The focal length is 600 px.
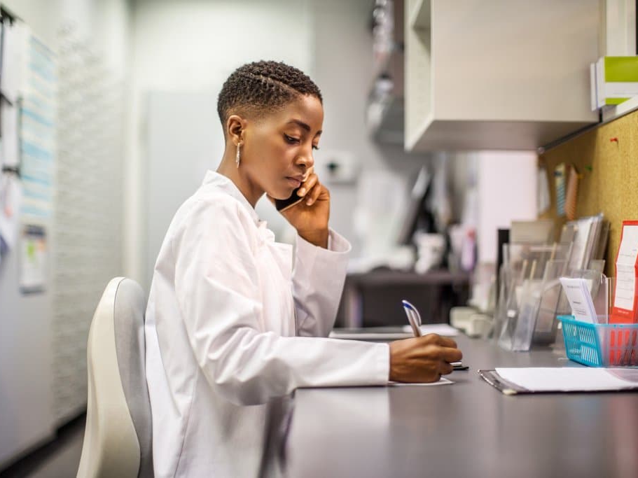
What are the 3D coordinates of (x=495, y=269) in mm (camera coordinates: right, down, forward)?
(478, 84, 1645)

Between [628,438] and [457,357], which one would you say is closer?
[628,438]

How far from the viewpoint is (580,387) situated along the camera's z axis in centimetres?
81

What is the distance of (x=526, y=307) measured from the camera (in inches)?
49.4

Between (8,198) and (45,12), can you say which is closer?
(8,198)

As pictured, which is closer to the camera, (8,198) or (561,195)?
(561,195)

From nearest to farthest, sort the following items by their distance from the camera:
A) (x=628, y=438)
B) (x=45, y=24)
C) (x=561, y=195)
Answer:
(x=628, y=438), (x=561, y=195), (x=45, y=24)

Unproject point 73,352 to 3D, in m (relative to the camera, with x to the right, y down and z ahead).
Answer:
(-1.23, 0.57, 2.98)

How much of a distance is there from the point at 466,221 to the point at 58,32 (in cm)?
220

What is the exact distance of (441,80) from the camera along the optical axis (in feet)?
4.17

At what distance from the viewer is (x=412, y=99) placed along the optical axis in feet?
5.81

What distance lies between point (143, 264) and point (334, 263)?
2925mm

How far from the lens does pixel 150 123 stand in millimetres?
3895

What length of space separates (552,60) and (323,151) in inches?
106

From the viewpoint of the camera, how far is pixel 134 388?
938mm

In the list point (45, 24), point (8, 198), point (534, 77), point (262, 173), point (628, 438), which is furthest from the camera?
point (45, 24)

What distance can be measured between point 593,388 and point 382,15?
9.50 feet

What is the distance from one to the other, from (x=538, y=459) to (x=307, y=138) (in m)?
0.65

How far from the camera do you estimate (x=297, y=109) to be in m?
1.01

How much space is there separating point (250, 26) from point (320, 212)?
3.19 metres

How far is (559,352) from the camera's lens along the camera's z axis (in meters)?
1.19

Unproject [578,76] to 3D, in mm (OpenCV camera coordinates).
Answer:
(540, -339, 1269)

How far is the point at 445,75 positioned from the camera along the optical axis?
127 cm
